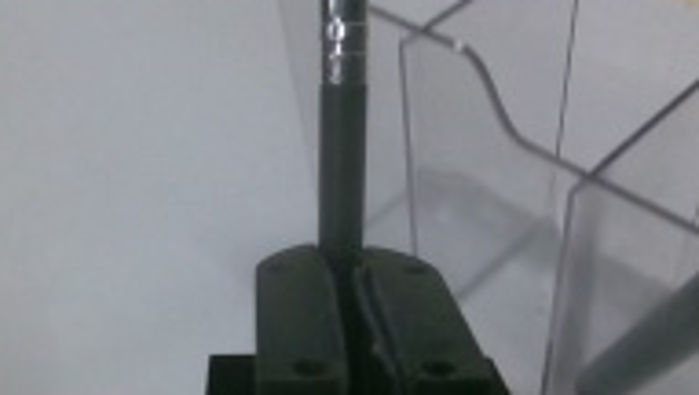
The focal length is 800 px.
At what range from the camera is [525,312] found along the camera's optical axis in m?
0.18

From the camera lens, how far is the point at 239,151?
29.3cm

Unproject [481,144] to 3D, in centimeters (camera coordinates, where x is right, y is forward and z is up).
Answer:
(2.5, 15.8, 1.0)

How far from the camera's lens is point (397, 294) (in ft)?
0.27

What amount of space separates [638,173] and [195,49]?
229mm

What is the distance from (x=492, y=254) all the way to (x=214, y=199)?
12.6cm

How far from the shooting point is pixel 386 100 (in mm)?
175

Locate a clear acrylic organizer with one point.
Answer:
(521,122)

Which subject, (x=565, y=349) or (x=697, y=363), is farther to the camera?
(x=565, y=349)

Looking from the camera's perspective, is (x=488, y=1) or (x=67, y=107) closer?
(x=488, y=1)

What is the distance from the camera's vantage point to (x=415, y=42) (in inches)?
6.13

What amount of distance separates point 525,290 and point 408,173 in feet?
0.12

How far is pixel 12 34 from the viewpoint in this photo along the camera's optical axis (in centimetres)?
37.6

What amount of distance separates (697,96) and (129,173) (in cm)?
19.4

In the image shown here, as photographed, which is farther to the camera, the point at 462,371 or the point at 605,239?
the point at 605,239

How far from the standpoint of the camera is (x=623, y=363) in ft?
0.54

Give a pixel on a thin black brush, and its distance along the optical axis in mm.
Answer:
[342, 104], 90 mm

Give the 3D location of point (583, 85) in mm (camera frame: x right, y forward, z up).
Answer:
(83, 300, 39)

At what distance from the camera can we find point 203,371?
0.22m
